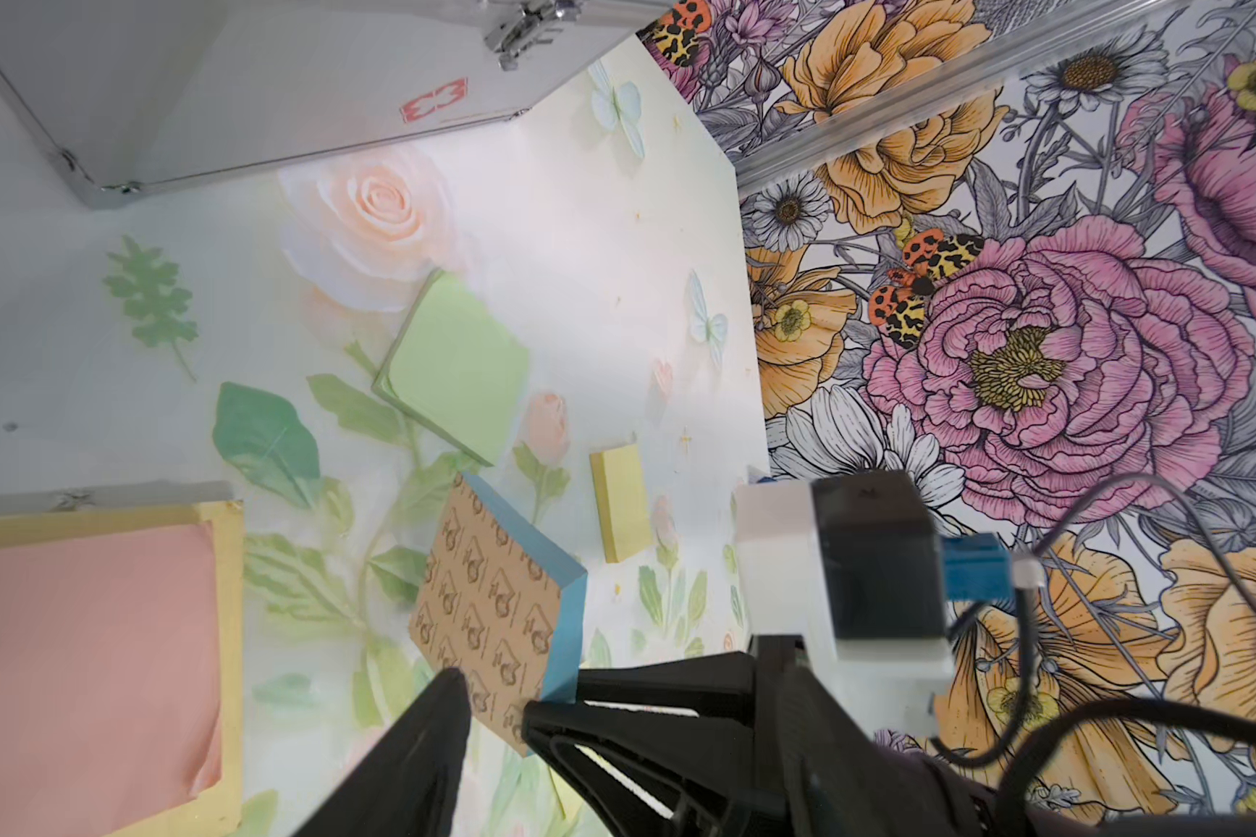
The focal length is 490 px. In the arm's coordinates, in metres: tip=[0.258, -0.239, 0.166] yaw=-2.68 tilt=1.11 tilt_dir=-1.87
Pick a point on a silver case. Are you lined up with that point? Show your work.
Silver case: at (251, 74)
Where the gripper would land, going straight down: (280, 622)
Error right in the picture: about -0.057 m
Error up in the picture: about 0.147 m
Picture right, in the arm's axes = (cos(yaw), sin(yaw)) = (cos(-2.68), sin(-2.68)) = (-0.895, -0.445)
Picture up, in the arm's axes = (-sin(yaw), cos(yaw)) = (0.445, -0.895)
Move = error right * picture right + error up * picture up = -0.057 * (-0.895, -0.445) + 0.147 * (0.445, -0.895) = (0.116, -0.106) m
Goal = tip + move = (0.258, -0.239) + (0.116, -0.106) = (0.374, -0.345) m
Length of the move = sqrt(0.116^2 + (-0.106)^2) = 0.157 m
Lined up (within 0.02 m)? 0.157 >= 0.02, so no
